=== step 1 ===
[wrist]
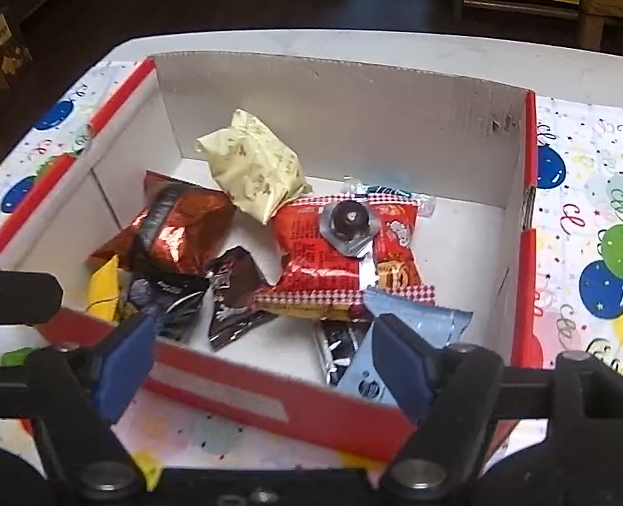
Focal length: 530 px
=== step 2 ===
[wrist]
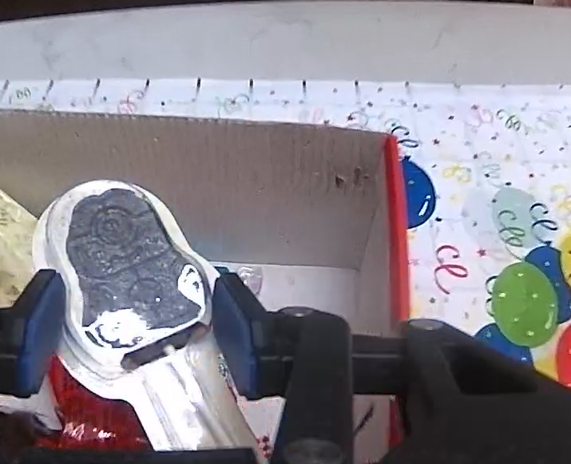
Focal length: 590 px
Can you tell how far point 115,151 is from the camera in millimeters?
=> 269mm
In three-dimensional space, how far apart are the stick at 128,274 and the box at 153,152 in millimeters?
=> 130mm
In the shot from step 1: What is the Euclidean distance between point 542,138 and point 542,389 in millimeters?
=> 391mm
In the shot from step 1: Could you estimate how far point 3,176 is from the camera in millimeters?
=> 462mm
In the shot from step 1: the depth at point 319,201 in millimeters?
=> 362mm
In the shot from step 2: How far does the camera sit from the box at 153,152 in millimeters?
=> 269mm
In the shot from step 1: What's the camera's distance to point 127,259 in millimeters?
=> 333mm
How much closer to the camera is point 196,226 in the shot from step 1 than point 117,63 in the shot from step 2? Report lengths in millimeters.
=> 84mm
